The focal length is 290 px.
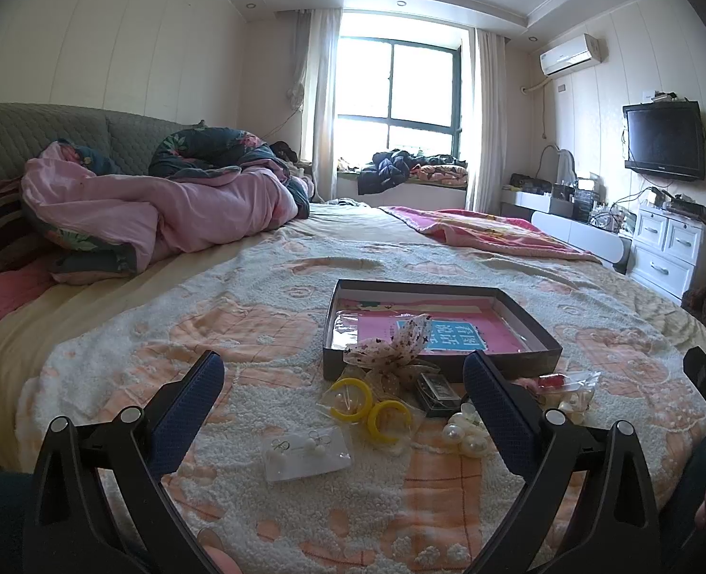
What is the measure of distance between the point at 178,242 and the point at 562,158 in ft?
10.566

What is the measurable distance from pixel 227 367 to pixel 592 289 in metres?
0.875

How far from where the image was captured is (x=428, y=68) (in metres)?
2.903

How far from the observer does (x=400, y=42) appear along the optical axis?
2731 mm

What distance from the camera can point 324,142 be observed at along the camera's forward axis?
255.6cm

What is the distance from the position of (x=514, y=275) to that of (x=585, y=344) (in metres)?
0.370

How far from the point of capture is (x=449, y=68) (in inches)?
113.81

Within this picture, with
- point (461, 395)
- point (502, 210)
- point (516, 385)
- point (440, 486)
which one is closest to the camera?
point (516, 385)

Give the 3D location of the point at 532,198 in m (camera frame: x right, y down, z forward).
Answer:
(1.692, -0.802, 2.287)

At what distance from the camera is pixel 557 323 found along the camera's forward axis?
45.3cm

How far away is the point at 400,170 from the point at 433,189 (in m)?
0.400

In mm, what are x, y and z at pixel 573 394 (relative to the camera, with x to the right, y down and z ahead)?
(220, 109, 217)

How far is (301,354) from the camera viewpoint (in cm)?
35.1

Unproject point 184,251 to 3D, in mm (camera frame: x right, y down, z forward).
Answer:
(-456, -94, 700)

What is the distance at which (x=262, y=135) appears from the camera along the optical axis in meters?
2.643

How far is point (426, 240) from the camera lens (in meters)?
0.986

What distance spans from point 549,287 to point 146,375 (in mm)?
817

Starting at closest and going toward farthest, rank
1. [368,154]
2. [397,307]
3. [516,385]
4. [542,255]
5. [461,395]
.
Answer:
[516,385] → [461,395] → [397,307] → [542,255] → [368,154]

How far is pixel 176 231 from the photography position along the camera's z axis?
0.671 meters

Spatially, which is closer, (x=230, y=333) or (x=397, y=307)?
(x=230, y=333)

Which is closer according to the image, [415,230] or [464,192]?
[415,230]

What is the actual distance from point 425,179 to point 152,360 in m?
3.024
